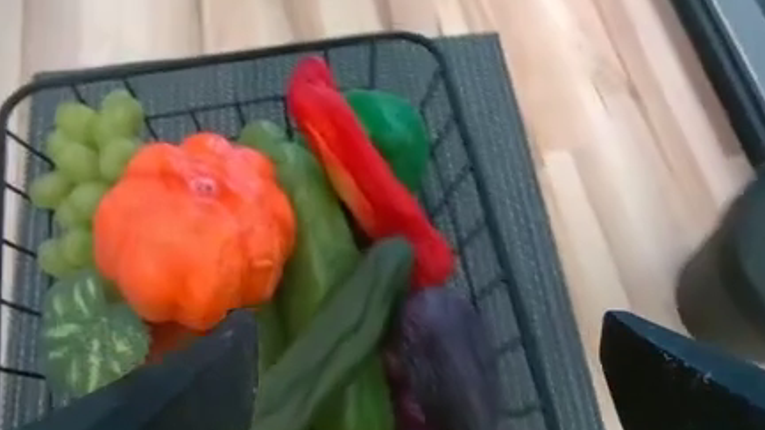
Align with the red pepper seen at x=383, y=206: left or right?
left
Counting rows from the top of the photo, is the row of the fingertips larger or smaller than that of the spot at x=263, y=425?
smaller
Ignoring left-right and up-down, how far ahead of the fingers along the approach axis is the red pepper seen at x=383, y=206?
6.2 inches
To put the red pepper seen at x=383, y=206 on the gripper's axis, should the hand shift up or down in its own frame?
down
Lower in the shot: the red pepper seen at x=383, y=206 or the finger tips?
the finger tips
